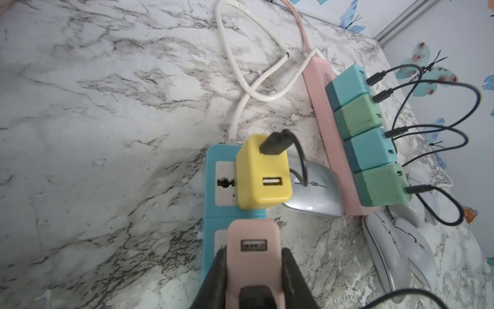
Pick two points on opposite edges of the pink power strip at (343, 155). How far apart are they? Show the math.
Actual span ≈ 22.5 cm
Edge pixels: (311, 58), (363, 215)
Span in pixels = sqrt((363 - 311)^2 + (215 - 58)^2) = 165 px
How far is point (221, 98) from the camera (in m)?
0.200
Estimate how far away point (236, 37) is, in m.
0.240
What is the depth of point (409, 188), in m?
0.185
